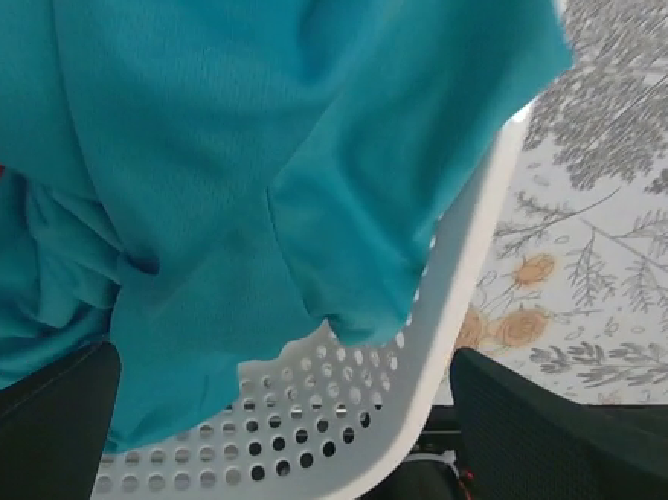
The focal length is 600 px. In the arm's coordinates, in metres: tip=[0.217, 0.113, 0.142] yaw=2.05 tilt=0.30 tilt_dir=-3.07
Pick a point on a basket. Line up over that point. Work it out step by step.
Basket: at (325, 415)
Where the gripper would land: (269, 289)
Offset right in the image ≈ 0.030 m
Offset up in the image ≈ -0.111 m
Image right, in the arm's axes = (cos(yaw), sin(yaw)) = (cos(2.05), sin(2.05)) = (-0.461, 0.887)
Image up, in the arm's axes = (-sin(yaw), cos(yaw)) = (-0.887, -0.461)
Move = offset right × image right + offset up × image up = 0.030 × (-0.461, 0.887) + (-0.111) × (-0.887, -0.461) = (0.085, 0.078) m
Target = tip + move = (0.217, 0.113) + (0.085, 0.078) = (0.302, 0.191) m
Distance to move = √(0.085² + 0.078²) = 0.115 m
Lined up to begin with (within 0.02 m)? 0.115 ≥ 0.02, so no
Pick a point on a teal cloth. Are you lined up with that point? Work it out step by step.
Teal cloth: at (234, 108)
Where the gripper would land: (269, 289)
Offset right in the image ≈ -0.009 m
Offset up in the image ≈ 0.059 m
Image right, in the arm's axes = (cos(yaw), sin(yaw)) = (cos(2.05), sin(2.05)) = (-0.461, 0.887)
Image up, in the arm's axes = (-sin(yaw), cos(yaw)) = (-0.887, -0.461)
Move = offset right × image right + offset up × image up = -0.009 × (-0.461, 0.887) + 0.059 × (-0.887, -0.461) = (-0.048, -0.035) m
Target = tip + move = (0.217, 0.113) + (-0.048, -0.035) = (0.169, 0.078) m
Distance to move = √((-0.048)² + (-0.035)²) = 0.059 m
Lined up (within 0.02 m)? 0.059 ≥ 0.02, so no
